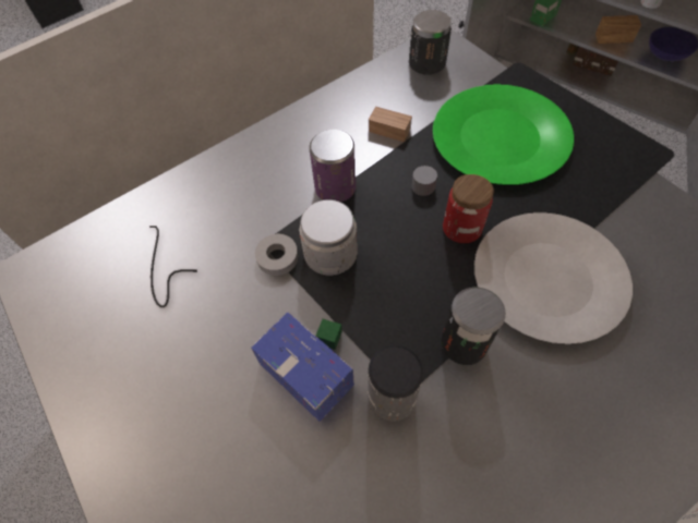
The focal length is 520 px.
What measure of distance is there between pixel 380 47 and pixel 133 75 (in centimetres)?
167.4

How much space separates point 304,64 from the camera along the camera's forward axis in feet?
4.380

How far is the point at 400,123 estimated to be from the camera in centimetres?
95.5

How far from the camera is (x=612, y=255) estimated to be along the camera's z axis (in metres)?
0.816

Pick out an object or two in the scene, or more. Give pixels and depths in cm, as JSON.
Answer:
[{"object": "box", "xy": [303, 365], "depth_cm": 68.5}, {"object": "can", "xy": [472, 325], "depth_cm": 65.0}, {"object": "plate", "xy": [503, 134], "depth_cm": 96.7}, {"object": "cap", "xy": [424, 180], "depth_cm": 88.3}]

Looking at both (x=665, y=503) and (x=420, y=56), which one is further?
(x=420, y=56)

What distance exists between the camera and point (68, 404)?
2.412 feet

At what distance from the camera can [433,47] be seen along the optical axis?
1.002 m

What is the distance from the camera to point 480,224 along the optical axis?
2.667 ft

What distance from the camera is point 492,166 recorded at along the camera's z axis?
3.044 ft

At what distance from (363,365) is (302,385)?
118 millimetres

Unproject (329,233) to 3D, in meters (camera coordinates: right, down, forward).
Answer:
(-0.029, -0.041, 0.758)

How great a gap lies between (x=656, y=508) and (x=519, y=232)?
410 mm

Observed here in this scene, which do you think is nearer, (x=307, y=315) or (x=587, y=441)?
(x=587, y=441)

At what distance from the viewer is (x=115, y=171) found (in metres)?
1.197

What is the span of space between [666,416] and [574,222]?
0.305 meters

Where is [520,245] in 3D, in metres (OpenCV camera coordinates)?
(0.273, -0.025, 0.844)

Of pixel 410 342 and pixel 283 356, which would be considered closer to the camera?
pixel 283 356
